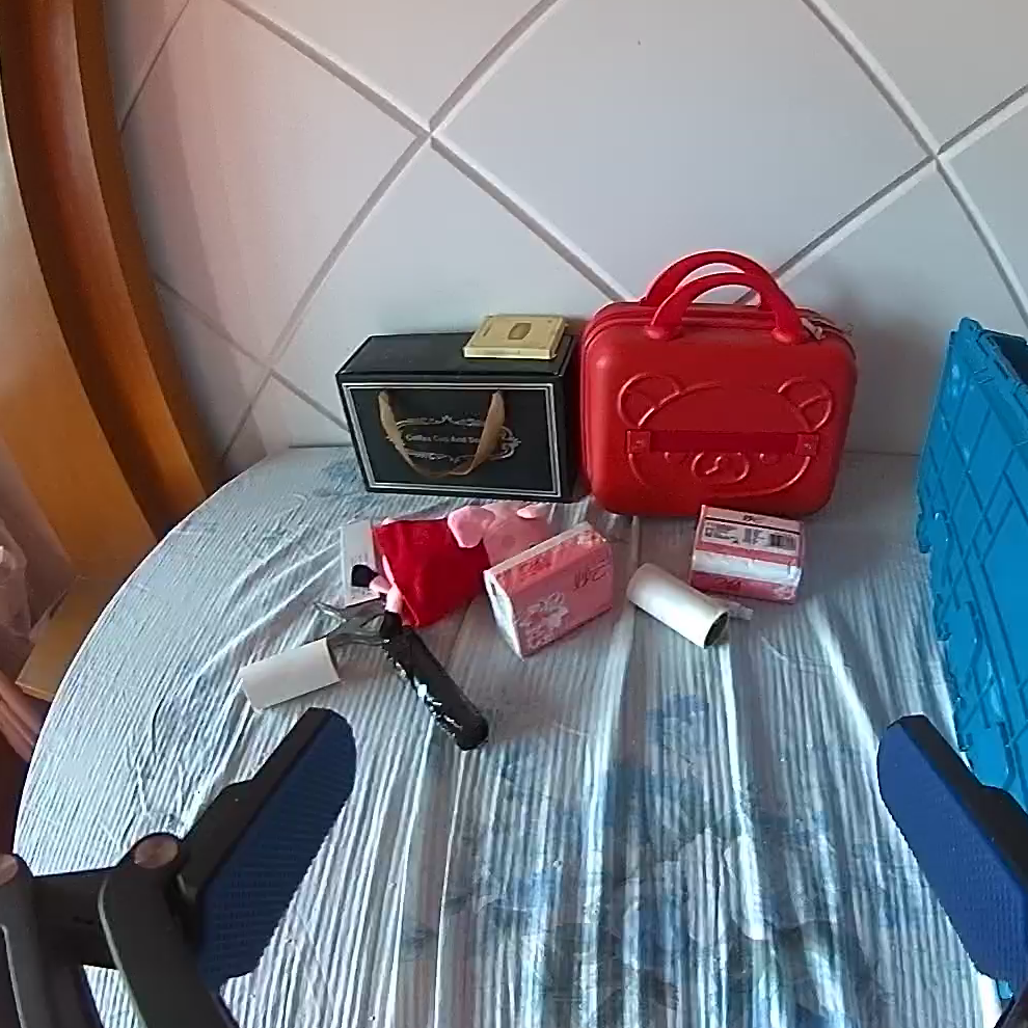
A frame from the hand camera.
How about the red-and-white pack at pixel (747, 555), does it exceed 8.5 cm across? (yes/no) Yes
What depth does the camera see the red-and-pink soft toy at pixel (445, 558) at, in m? About 0.610 m
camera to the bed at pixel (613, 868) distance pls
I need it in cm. About 45.6 cm
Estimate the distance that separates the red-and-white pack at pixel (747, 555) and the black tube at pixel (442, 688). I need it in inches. About 12.9 in
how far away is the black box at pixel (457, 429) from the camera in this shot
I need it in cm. About 72.0 cm
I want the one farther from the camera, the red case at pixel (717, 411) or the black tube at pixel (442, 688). The red case
